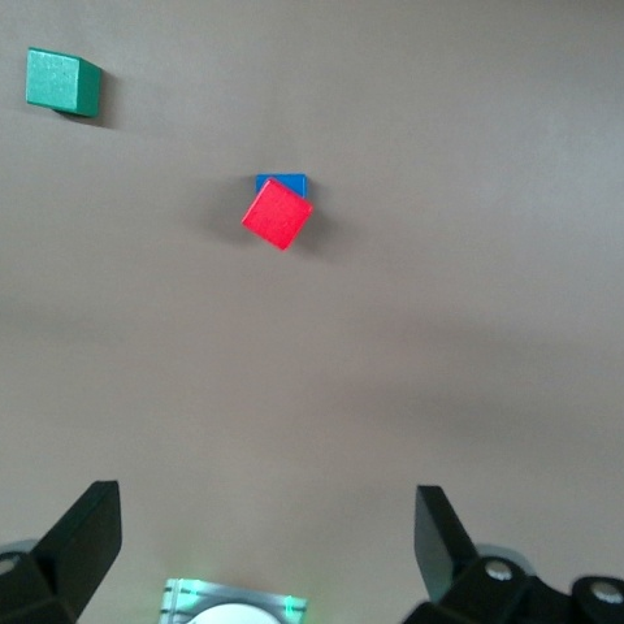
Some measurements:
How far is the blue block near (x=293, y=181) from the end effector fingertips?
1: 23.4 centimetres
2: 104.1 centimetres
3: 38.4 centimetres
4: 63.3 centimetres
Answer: 3
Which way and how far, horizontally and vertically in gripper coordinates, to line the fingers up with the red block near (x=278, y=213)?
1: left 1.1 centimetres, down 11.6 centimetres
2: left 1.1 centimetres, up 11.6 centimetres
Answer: 2
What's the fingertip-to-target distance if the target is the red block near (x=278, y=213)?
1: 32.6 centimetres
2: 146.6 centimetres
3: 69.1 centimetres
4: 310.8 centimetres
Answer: 1
